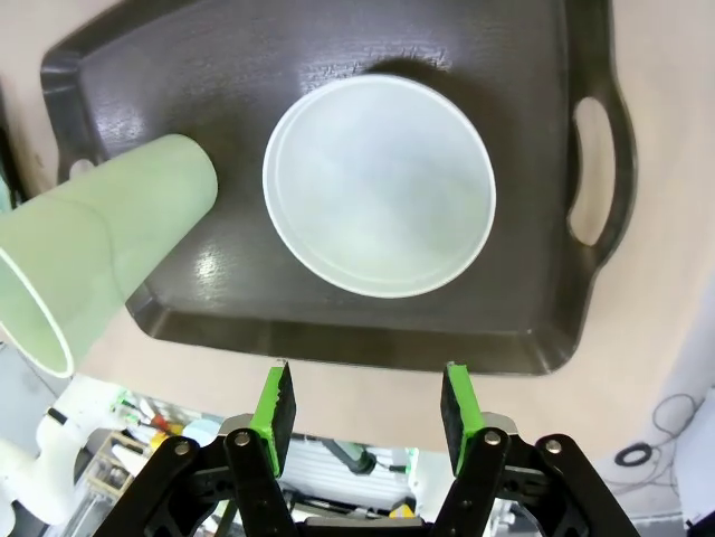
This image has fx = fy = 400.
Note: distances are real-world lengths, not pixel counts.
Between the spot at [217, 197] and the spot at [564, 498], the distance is 274 millimetres.
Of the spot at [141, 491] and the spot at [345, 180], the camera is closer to the spot at [141, 491].
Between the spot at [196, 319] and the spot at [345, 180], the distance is 217 millimetres.
